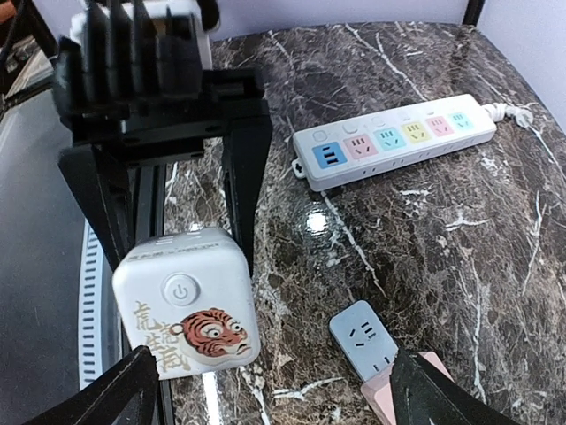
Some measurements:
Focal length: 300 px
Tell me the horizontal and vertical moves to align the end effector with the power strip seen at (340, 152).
3.0 in to the right; 0.0 in up
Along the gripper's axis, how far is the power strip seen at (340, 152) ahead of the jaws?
Approximately 11.3 in
